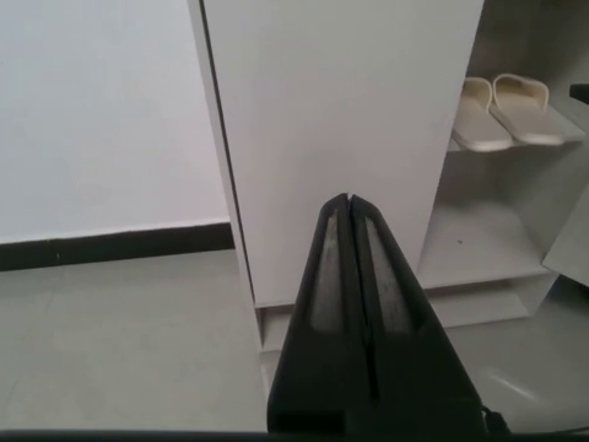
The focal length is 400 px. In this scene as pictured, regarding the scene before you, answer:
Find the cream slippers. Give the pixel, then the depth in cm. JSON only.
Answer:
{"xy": [514, 109], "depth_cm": 44.5}

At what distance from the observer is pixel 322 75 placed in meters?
0.289

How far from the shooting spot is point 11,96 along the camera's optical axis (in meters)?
0.494

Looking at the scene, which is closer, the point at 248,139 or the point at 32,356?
the point at 248,139

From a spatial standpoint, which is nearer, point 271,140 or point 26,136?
point 271,140

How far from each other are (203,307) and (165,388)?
12.2 centimetres

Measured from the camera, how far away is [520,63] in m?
0.512

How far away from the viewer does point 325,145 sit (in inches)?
12.90

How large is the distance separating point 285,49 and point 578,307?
58.6 centimetres

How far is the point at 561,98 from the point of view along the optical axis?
448 mm

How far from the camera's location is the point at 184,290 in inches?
24.32

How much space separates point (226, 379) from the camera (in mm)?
520

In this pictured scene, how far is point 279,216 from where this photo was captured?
0.372 metres

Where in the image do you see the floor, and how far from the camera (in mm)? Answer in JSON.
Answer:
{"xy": [86, 332], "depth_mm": 578}

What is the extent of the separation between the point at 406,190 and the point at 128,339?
43.4cm

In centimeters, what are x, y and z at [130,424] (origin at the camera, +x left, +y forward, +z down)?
(19.9, 49.0, 24.7)

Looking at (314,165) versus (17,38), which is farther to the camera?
(17,38)

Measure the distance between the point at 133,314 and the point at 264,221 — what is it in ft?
1.084

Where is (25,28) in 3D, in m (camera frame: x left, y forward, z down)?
(0.295, 0.452, -0.211)
